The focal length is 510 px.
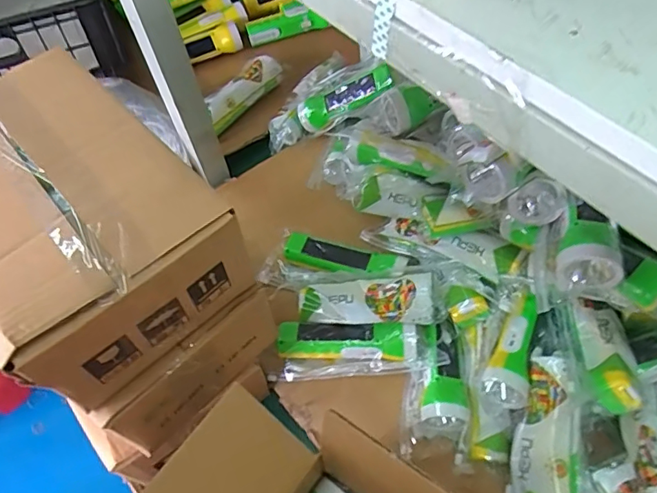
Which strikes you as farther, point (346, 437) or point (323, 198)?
point (323, 198)

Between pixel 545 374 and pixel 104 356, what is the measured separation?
1.362ft

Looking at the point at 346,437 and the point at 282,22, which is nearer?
the point at 346,437

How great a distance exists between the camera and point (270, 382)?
64.5 cm

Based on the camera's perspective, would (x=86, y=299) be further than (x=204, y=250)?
No

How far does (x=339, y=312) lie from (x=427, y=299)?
0.111m

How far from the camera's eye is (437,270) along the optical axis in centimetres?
62.3

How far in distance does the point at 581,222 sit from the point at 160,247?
371mm

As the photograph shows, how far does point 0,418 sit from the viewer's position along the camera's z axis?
4.729 ft

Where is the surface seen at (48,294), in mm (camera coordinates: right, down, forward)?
(-186, 32, 339)

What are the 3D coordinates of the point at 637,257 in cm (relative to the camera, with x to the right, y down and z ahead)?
(28.6, 1.0, 47.2)

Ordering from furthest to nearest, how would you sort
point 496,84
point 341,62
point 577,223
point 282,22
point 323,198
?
point 282,22
point 341,62
point 323,198
point 577,223
point 496,84

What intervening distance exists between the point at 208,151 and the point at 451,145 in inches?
15.67

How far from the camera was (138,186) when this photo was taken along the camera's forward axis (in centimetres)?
40.0

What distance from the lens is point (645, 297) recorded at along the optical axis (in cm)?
45.8

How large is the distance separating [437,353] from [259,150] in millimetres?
462

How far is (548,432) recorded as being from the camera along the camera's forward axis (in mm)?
503

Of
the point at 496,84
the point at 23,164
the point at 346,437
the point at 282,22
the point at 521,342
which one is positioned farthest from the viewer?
the point at 282,22

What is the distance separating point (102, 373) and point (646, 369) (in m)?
0.504

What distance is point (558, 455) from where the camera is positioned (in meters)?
0.495

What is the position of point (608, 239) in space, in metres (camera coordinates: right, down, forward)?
(0.251, -0.006, 0.460)

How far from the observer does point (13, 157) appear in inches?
16.59

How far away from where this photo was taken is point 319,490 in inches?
16.97
